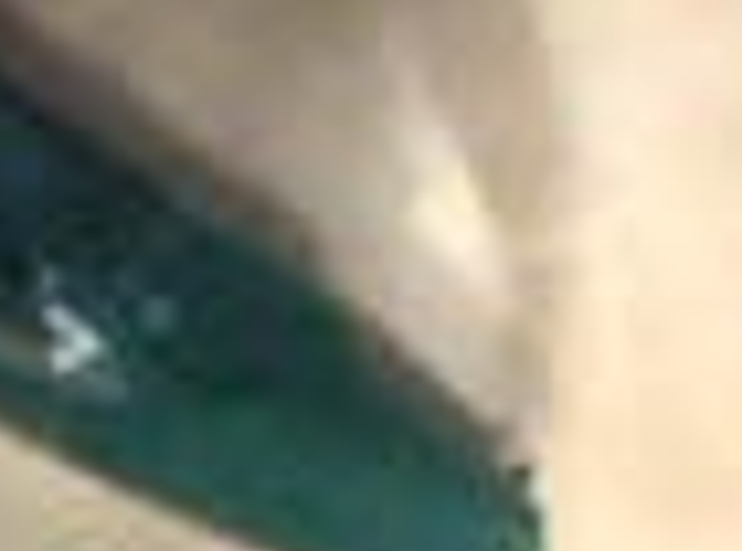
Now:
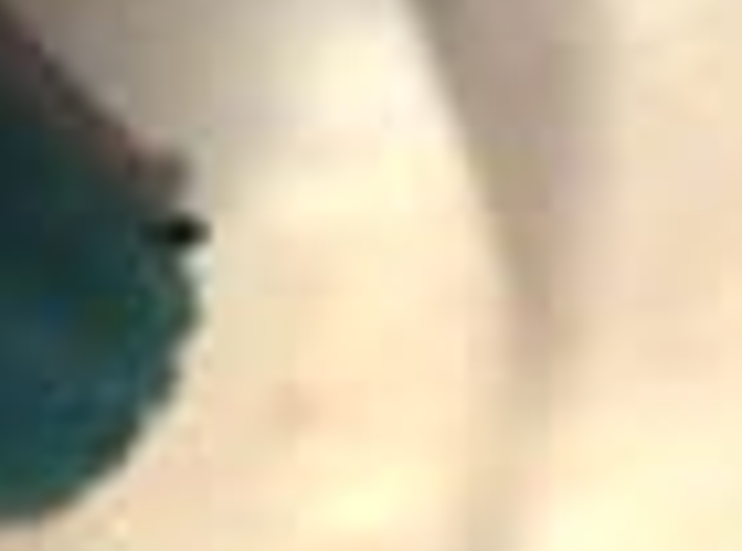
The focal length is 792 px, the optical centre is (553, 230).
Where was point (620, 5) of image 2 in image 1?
[719, 342]
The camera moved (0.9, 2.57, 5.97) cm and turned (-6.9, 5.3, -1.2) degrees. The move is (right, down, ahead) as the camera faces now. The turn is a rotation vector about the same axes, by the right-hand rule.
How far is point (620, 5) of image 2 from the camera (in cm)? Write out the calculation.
In image 1: (719, 342)
Lens distortion: small
Corrected for the turn = (719, 342) rotated by (6.9, -5.3, 1.2) degrees = (641, 247)
Shift in y = 247 - 5 = 242 px
Pixels from centre = 247 - 230 = 17 px
Depth = (focal length · move down - pixels from centre · move ahead) / shift = (792 · 2.57 - 17 · 5.97) / 242 = (2035.44 - 101.49) / 242 = 1933.95 / 242 = 8.0 cm
